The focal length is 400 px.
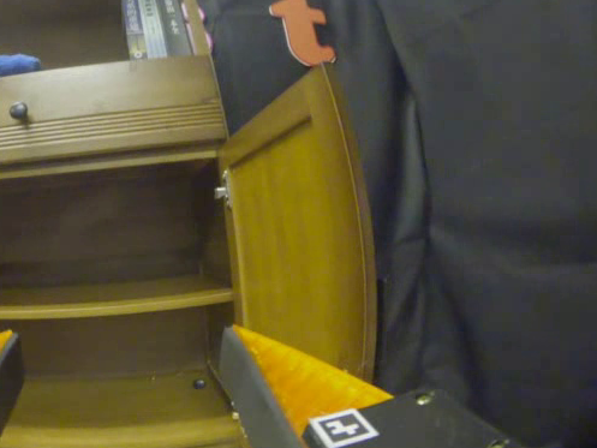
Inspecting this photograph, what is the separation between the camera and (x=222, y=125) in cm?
50.8

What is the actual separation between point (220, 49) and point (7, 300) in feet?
2.885

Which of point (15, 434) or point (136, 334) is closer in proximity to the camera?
point (15, 434)

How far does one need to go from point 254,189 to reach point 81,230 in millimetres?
499

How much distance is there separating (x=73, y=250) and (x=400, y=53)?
1177mm

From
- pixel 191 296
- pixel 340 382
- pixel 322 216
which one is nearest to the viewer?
pixel 340 382

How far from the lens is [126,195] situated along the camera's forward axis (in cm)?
77.2

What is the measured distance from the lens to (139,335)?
2.700ft

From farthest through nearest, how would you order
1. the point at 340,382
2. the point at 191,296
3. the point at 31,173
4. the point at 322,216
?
1. the point at 191,296
2. the point at 31,173
3. the point at 322,216
4. the point at 340,382

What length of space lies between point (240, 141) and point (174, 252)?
1.575ft

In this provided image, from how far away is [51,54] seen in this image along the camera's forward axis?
2.312ft

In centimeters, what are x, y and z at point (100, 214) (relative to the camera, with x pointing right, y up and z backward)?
(-42.2, 1.8, -74.6)

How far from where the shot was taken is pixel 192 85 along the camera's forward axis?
0.498m

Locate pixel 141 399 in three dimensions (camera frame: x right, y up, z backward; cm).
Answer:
(-28.4, -43.4, -70.0)

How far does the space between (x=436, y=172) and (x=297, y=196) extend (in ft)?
2.905

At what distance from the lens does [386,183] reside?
1.101m

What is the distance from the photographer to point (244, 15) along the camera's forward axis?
983mm

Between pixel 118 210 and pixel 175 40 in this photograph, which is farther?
pixel 118 210

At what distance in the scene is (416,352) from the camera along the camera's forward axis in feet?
3.865

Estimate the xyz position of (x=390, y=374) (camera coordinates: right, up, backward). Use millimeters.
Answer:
(349, -530, -1149)

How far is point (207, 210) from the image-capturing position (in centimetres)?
71.7

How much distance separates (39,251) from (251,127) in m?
0.599

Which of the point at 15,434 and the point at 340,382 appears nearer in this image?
the point at 340,382
